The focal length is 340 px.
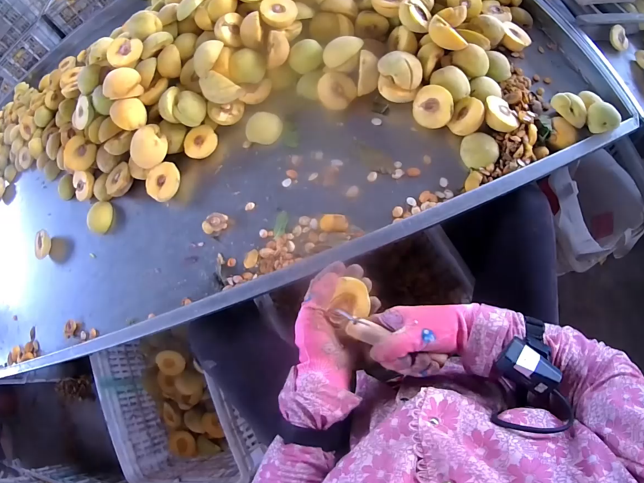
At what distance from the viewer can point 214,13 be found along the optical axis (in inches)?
18.82

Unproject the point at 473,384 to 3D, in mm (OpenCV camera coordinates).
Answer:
(174, 168, 341)

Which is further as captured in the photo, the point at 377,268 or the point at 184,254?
the point at 377,268

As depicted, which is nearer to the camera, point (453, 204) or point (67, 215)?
point (453, 204)

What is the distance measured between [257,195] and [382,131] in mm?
222

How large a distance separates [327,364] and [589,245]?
0.515 m

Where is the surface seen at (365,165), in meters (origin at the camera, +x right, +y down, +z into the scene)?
(0.066, -0.114, 0.502)

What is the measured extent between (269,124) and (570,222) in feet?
1.915

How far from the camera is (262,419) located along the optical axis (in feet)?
1.474

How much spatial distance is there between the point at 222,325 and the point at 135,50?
1.660 ft

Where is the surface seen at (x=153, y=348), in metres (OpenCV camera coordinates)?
(-0.471, 0.303, 0.835)

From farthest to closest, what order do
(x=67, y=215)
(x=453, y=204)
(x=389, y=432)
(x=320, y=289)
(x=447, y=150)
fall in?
(x=67, y=215), (x=447, y=150), (x=453, y=204), (x=320, y=289), (x=389, y=432)

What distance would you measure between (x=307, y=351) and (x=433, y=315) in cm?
13.6

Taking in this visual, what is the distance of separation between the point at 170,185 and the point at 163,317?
0.735 ft

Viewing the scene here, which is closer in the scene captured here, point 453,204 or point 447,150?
point 453,204

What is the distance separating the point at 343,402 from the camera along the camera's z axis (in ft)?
1.066

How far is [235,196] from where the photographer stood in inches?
21.16

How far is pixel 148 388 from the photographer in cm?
74.5

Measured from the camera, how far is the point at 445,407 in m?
0.275

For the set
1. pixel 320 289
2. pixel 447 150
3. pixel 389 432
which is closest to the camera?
pixel 389 432

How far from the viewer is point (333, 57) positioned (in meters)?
0.503

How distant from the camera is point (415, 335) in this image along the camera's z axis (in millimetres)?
321

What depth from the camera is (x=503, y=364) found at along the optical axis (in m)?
0.275
